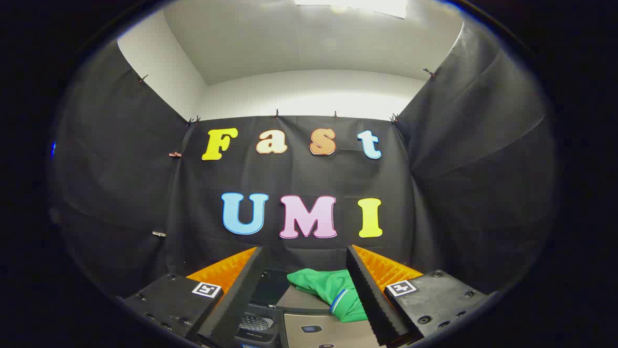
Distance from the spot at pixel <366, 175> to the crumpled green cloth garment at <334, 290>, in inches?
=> 38 in
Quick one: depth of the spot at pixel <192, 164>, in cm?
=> 113 cm
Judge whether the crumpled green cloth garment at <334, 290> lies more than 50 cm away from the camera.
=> nope
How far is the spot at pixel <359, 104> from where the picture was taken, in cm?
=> 158 cm
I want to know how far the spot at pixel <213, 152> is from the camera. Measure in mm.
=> 1194 mm
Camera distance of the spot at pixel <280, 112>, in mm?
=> 1490 mm
